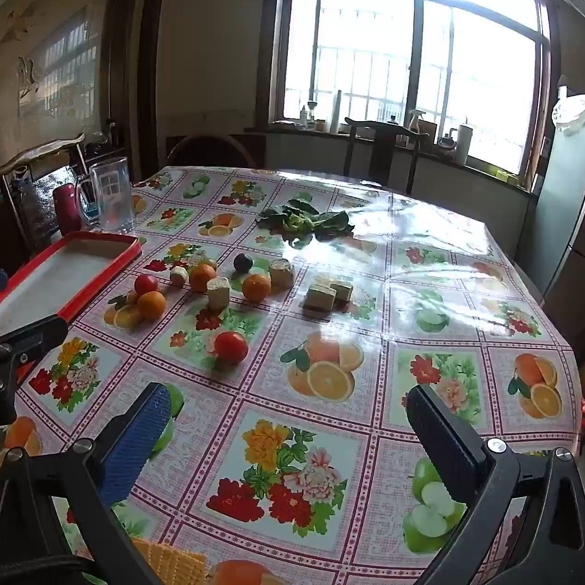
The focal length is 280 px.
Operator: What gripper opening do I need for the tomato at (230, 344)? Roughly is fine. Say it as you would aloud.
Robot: Three centimetres
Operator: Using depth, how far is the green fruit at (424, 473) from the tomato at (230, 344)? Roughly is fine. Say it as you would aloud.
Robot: Twenty-one centimetres
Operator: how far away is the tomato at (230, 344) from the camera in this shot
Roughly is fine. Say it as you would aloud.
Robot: Twenty-six centimetres
